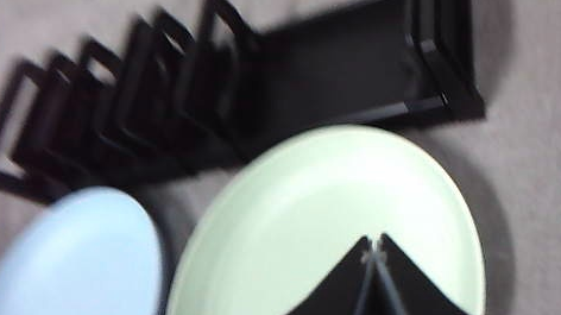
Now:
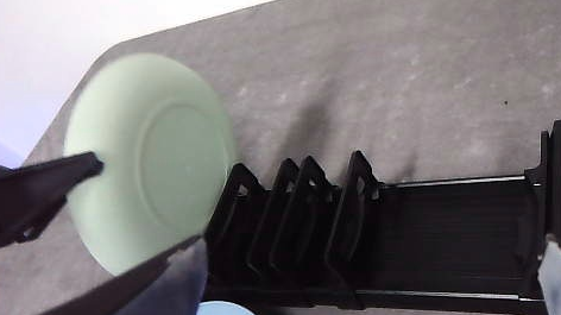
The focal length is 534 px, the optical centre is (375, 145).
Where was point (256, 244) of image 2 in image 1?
[103, 110]
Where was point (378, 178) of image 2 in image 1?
[256, 29]
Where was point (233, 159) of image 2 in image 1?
[79, 32]
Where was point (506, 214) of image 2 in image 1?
[395, 30]
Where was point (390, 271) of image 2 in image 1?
[275, 121]
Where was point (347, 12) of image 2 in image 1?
out of view
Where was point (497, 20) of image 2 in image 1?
out of view
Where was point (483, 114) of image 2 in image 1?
out of view
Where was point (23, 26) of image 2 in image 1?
out of view
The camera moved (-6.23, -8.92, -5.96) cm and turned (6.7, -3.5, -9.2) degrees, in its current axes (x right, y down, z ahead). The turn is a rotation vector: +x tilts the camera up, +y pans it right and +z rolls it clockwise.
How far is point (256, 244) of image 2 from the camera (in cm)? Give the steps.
Match in image 1: (103, 110)
Lens distortion: small
With the camera's turn undone = (103, 110) rotated by (-6.7, 3.5, 9.2) degrees = (148, 133)
Shift in y = 133 - 244 = -111 px
Pixels from centre = 133 - 145 = -12 px
Depth = (focal length * move down - pixels from centre * move ahead) / shift = (534 * (-8.92) - (-12) * (-5.96)) / (-111) = (-4763.28 - 71.52) / (-111) = -4834.8 / (-111) = 43.6 cm
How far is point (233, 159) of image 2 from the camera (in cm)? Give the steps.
Match in image 1: (79, 32)
Lens distortion: small
With the camera's turn undone = (79, 32) rotated by (-6.7, 3.5, 9.2) degrees = (142, 57)
Shift in y = 57 - 159 = -102 px
Pixels from centre = 57 - 145 = -88 px
Depth = (focal length * move down - pixels from centre * move ahead) / shift = (534 * (-8.92) - (-88) * (-5.96)) / (-102) = (-4763.28 - 524.48) / (-102) = -5287.76 / (-102) = 51.8 cm
